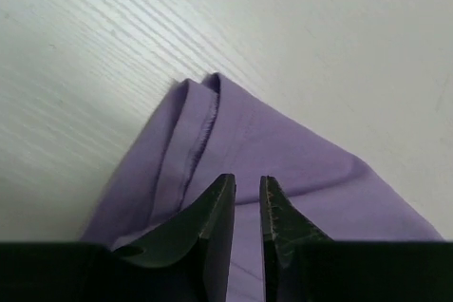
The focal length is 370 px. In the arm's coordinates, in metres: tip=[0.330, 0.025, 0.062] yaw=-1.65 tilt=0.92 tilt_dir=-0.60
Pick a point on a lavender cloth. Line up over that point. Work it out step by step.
Lavender cloth: at (208, 129)
Where the gripper would land: (201, 166)
Offset right in the picture ≈ 0.004 m
Offset up in the picture ≈ 0.018 m
Picture right, in the arm's axes = (cos(yaw), sin(yaw)) = (cos(-1.65), sin(-1.65)) = (-0.079, -0.997)
Picture up, in the arm's axes = (-sin(yaw), cos(yaw)) = (0.997, -0.079)
Move = offset right * picture right + offset up * picture up = 0.004 * (-0.079, -0.997) + 0.018 * (0.997, -0.079) = (0.018, -0.005) m
Goal = tip + move = (0.330, 0.025) + (0.018, -0.005) = (0.348, 0.020) m
Distance to move = sqrt(0.018^2 + (-0.005)^2) = 0.019 m
Lined up before the move (within 0.02 m)? 0.019 < 0.02, so yes
